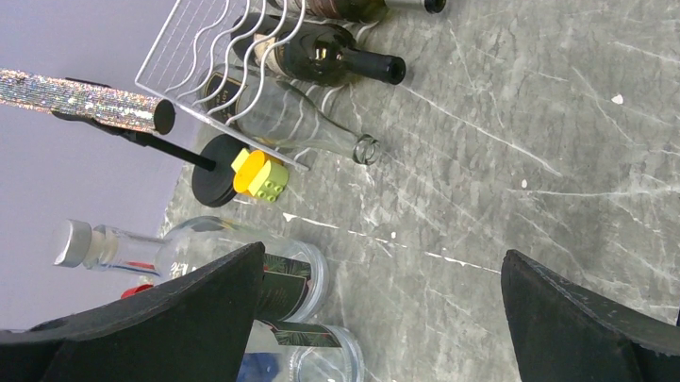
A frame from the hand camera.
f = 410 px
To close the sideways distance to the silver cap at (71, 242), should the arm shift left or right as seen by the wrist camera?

left

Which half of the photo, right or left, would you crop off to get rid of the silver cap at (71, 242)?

left

